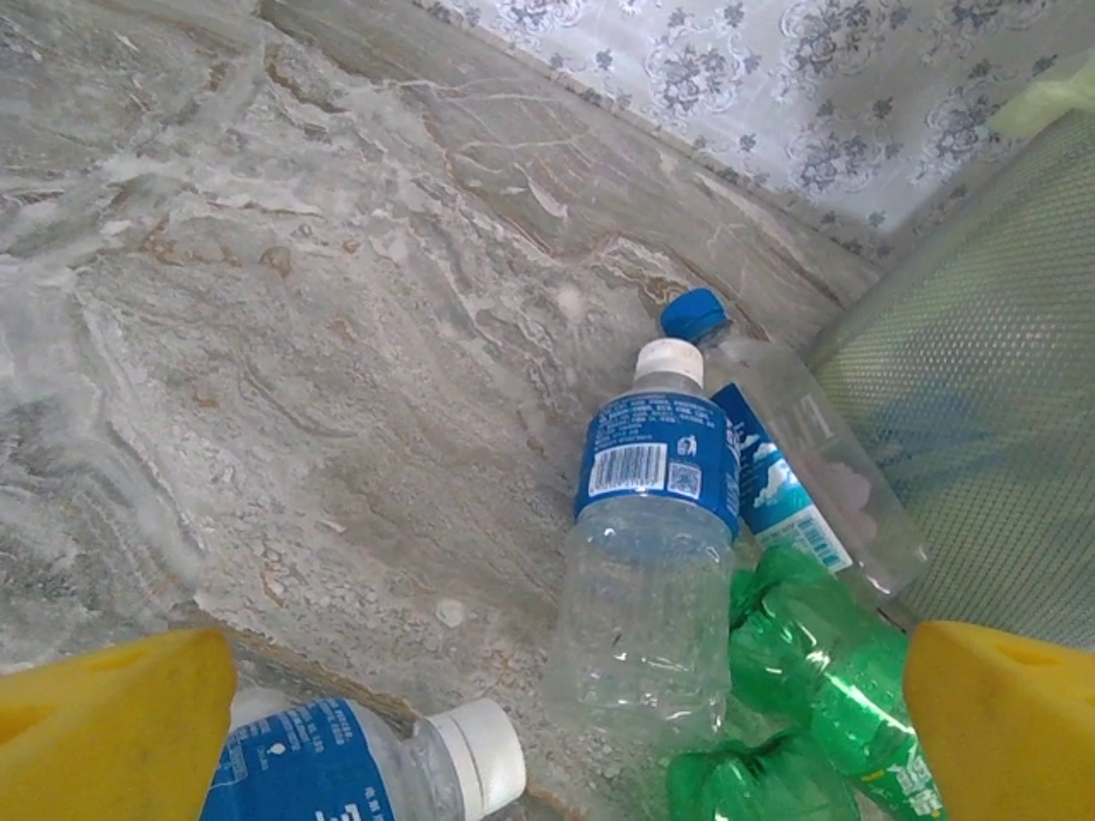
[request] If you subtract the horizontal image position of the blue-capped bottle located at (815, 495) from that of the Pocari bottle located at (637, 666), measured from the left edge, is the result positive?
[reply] no
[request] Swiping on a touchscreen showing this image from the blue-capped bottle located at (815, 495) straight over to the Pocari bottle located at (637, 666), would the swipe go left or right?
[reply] left
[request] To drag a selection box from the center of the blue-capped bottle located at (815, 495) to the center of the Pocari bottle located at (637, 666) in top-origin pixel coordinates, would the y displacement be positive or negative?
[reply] positive
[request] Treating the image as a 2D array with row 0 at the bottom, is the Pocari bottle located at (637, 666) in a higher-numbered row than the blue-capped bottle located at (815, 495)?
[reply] no
